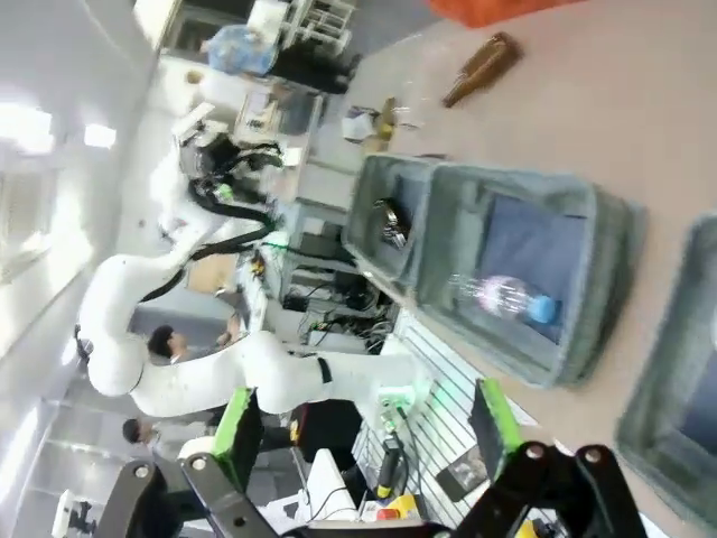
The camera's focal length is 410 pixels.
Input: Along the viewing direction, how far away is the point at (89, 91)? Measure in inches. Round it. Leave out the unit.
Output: 115
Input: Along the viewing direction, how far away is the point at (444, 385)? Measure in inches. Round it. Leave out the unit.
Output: 33
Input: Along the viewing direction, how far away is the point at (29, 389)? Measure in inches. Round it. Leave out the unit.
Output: 103
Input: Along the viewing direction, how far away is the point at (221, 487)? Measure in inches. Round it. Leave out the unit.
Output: 3
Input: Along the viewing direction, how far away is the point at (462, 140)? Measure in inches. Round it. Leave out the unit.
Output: 27
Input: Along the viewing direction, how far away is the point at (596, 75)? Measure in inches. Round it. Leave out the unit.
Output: 17
